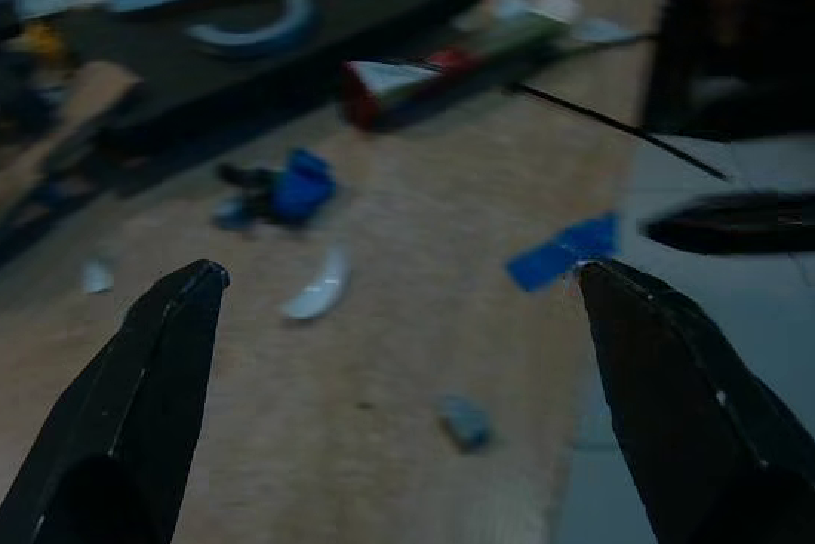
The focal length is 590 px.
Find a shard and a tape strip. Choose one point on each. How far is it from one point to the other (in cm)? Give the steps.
Shard: at (316, 286), depth ≈ 25.0 cm
Tape strip: at (560, 254), depth ≈ 25.4 cm
Offset in the image plane ≈ 10.6 cm
Depth offset = 25.4 − 25.0 = 0.4 cm
Straight-line distance = √(offset in the image plane² + depth offset²) = √(10.6² + 0.4²) = 10.6 cm
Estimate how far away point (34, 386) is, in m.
0.226
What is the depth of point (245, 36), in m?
0.316
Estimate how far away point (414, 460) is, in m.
0.196
